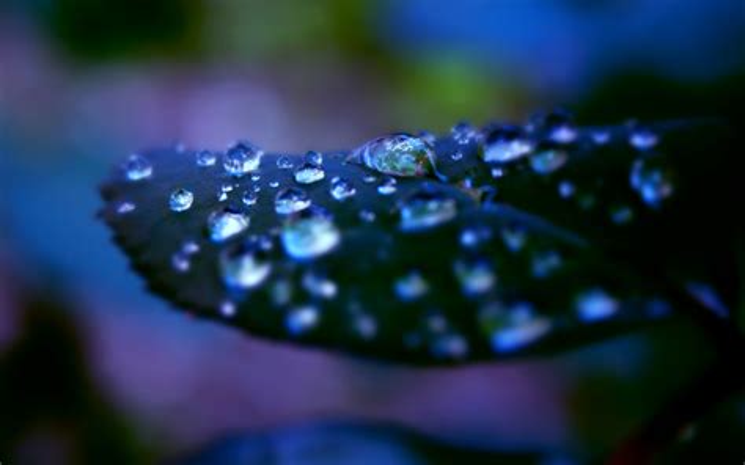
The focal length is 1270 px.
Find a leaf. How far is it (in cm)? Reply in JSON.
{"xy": [423, 241], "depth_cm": 7.8}
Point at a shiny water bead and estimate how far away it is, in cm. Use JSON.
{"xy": [398, 156], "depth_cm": 9.0}
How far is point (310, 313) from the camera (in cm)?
7.4
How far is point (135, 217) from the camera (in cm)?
8.5
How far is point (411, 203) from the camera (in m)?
0.080
